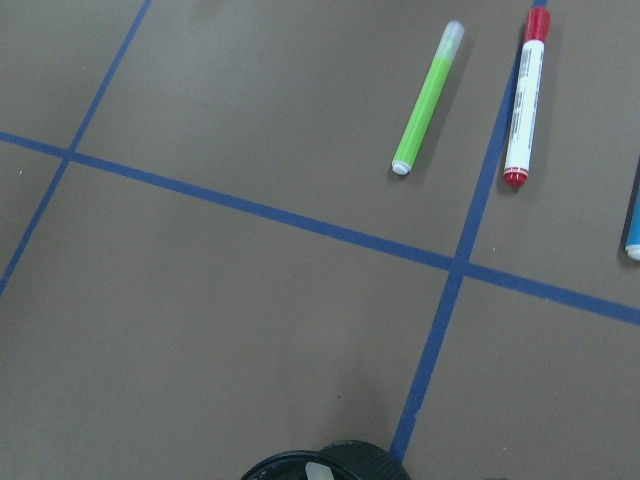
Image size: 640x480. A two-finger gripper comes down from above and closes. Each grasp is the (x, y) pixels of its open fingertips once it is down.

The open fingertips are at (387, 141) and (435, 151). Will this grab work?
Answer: Yes

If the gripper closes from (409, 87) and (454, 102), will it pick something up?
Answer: Yes

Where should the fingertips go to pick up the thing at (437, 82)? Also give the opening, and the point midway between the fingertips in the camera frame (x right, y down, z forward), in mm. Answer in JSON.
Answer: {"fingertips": [[405, 101], [450, 109]], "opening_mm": 36, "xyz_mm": [84, -106, 362]}

